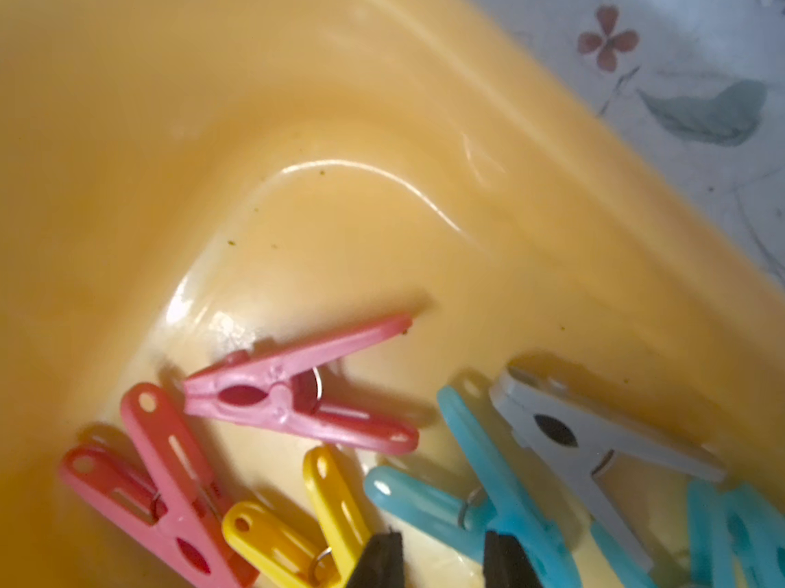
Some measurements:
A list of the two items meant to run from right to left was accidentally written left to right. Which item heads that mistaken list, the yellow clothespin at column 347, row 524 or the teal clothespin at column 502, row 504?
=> the yellow clothespin
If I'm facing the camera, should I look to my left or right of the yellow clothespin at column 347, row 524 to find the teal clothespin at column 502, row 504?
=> left
